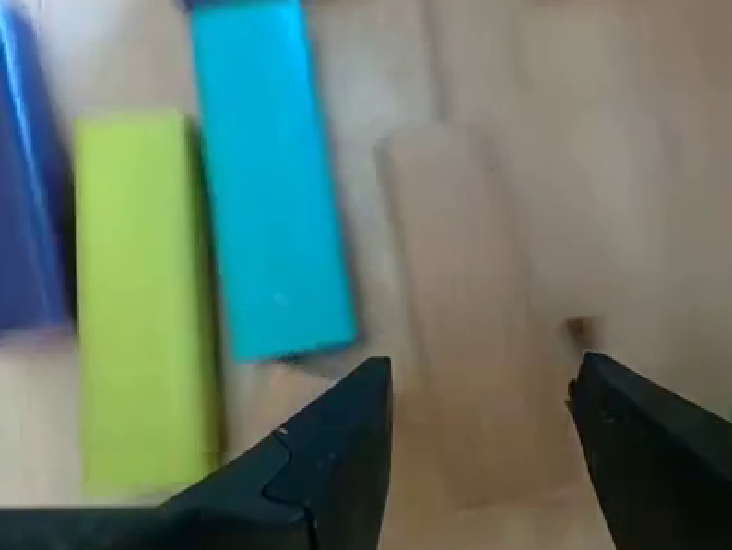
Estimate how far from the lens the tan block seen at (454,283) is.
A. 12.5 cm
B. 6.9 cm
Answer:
A
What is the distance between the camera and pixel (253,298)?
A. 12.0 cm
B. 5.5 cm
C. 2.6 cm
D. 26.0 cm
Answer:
A
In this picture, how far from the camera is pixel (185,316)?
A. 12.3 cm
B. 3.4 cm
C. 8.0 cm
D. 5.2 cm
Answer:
A
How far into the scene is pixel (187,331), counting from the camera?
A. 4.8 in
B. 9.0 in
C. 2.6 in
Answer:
A
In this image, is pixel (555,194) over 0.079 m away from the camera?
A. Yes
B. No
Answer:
A
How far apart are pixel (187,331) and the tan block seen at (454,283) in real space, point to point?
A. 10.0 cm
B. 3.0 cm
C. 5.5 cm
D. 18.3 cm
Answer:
C
